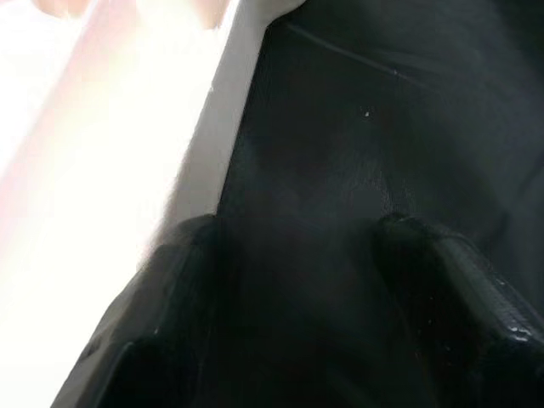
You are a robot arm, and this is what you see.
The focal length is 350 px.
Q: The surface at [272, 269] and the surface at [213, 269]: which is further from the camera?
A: The surface at [272, 269].
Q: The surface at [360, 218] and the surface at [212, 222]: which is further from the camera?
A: The surface at [360, 218].
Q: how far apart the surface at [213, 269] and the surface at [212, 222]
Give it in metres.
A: 0.014 m.
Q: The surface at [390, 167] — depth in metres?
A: 0.118 m.
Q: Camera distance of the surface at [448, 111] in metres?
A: 0.129 m.
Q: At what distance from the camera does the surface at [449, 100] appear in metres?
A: 0.131 m.
